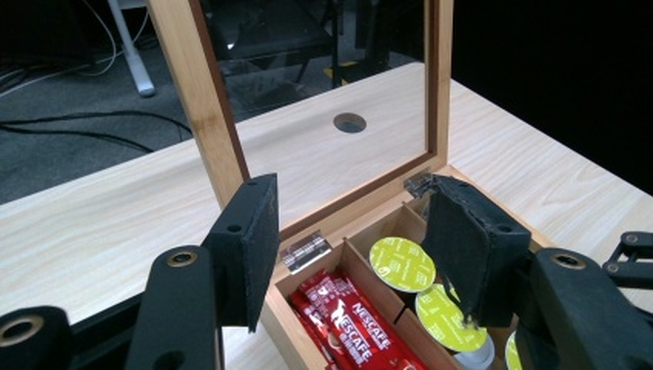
- To get to the lid near (345, 142), does the yellow coffee pod near (402, 264) need to travel up or down in the frame? Return JSON.
- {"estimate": "up"}
- With the gripper camera view in mind, would the yellow coffee pod near (402, 264) be wider than 0.07 m? Return JSON.
- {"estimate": false}
